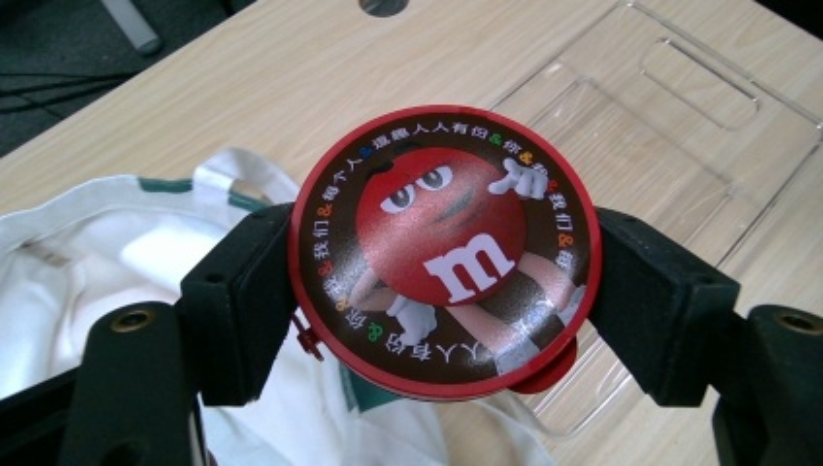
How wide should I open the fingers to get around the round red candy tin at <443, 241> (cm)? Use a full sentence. To grasp the round red candy tin at <443, 241>, the gripper must open about 6.6 cm.
